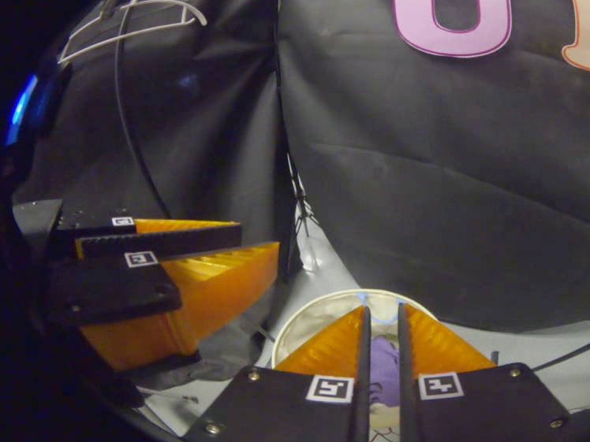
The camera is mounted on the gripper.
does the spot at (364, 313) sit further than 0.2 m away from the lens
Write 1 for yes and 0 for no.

0

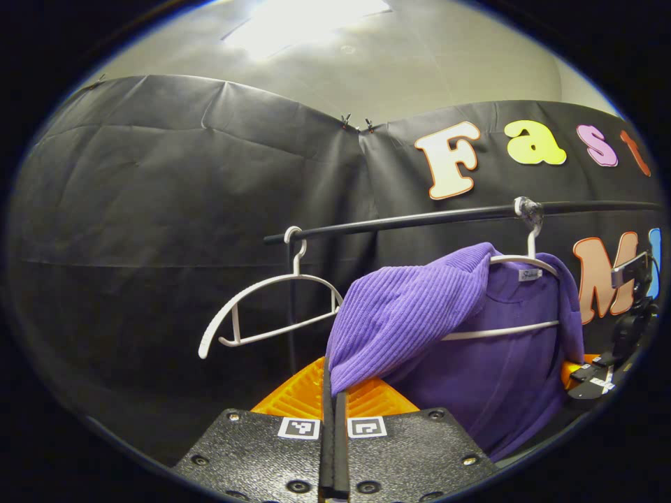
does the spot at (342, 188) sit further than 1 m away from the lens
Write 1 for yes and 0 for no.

0

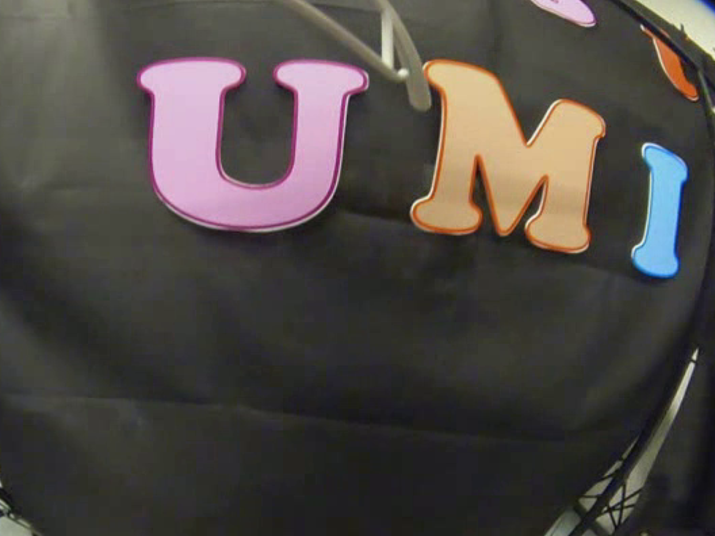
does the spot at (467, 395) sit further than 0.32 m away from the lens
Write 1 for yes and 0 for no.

1

